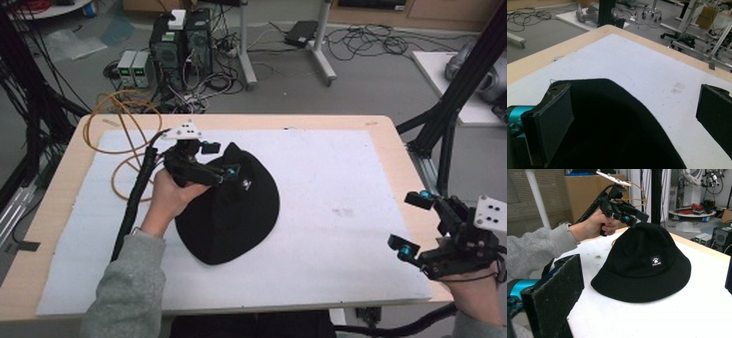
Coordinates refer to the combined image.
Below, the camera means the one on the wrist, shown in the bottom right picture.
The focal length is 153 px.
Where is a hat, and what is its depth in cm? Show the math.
Location: (643, 271)
Opposite edges: (627, 301), (669, 233)
Span in pixels = √((669 − 627)² + (301 − 233)²) = 80 px
True span ≈ 22.7 cm
Depth = focal length × true span / span in pixels = 153 × 22.7 / 80 = 43.4 cm
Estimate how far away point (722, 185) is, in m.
3.346
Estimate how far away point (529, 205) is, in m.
2.469
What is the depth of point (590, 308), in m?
0.375
